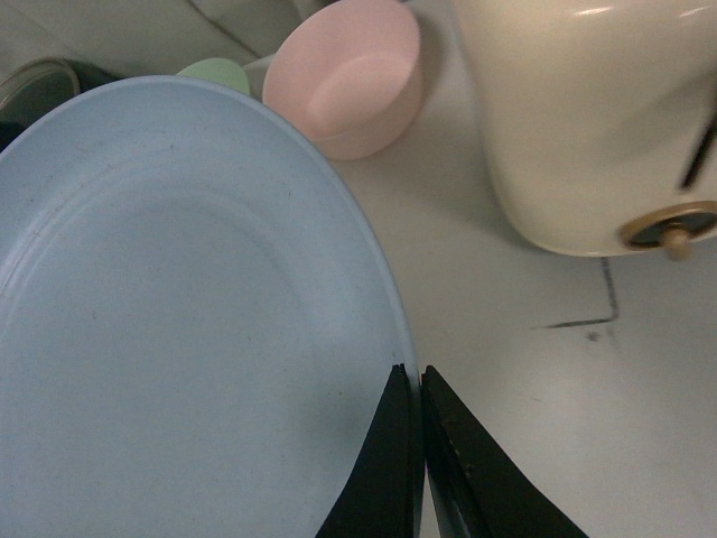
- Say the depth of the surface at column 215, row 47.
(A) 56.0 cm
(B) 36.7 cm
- B
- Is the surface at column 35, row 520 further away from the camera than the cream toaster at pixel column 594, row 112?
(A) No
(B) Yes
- B
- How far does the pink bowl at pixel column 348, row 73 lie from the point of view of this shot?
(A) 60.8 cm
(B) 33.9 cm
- B
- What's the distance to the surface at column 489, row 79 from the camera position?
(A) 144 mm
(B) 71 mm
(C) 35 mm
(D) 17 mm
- A
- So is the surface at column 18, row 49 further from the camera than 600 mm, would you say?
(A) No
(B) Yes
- A
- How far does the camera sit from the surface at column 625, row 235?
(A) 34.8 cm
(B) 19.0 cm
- B
